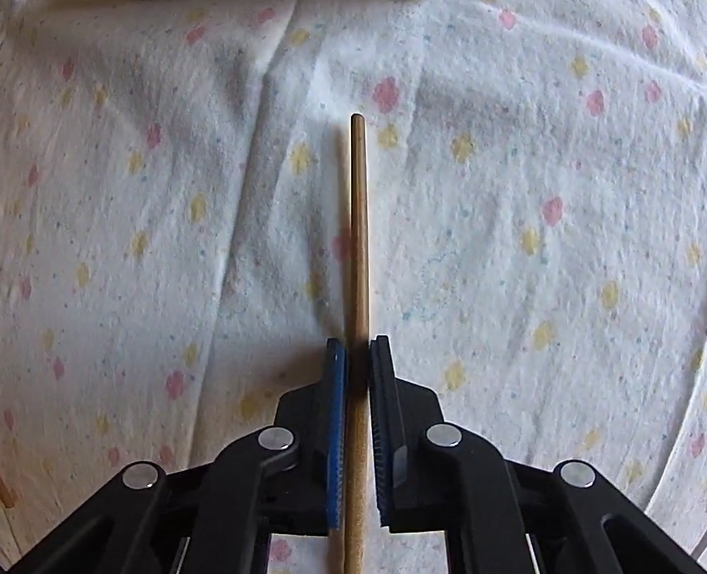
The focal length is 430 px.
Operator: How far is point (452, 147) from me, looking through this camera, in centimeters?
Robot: 13.1
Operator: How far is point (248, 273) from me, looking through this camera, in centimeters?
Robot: 13.9
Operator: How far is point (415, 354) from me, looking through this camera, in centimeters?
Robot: 13.5
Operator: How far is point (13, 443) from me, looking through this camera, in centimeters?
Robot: 15.7
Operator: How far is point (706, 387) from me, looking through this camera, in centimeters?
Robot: 12.4
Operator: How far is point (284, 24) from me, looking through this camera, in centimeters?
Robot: 13.4
